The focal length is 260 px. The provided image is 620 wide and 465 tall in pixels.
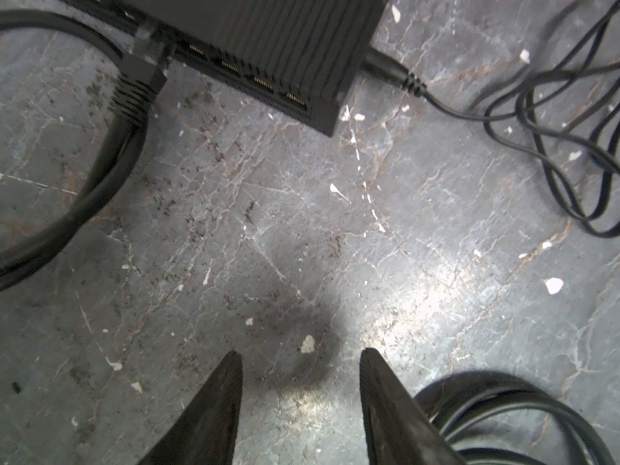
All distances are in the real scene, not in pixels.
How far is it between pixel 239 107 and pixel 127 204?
6.3 cm

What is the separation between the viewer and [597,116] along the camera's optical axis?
0.12 m

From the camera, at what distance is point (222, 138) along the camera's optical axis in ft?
0.37

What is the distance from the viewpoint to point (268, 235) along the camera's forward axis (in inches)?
4.52

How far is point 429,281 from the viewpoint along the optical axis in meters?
0.12

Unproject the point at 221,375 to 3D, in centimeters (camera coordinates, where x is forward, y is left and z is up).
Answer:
(8.3, 2.8, -4.2)

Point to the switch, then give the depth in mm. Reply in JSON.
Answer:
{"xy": [272, 43], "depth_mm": 87}

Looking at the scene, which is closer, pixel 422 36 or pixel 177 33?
pixel 177 33

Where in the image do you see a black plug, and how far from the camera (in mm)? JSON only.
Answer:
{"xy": [147, 40], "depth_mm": 92}

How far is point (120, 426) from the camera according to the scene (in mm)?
114

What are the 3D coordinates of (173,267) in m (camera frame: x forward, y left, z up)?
(0.113, 0.060, -0.014)

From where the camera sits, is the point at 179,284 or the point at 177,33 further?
the point at 179,284

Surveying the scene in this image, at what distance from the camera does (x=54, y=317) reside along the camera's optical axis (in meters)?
0.11

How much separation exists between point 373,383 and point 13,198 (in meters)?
0.16

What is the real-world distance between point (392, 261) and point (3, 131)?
181mm

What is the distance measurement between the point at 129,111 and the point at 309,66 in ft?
0.23

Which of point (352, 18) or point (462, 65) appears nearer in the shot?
point (352, 18)

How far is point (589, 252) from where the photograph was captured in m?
0.12

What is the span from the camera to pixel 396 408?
2.68 inches
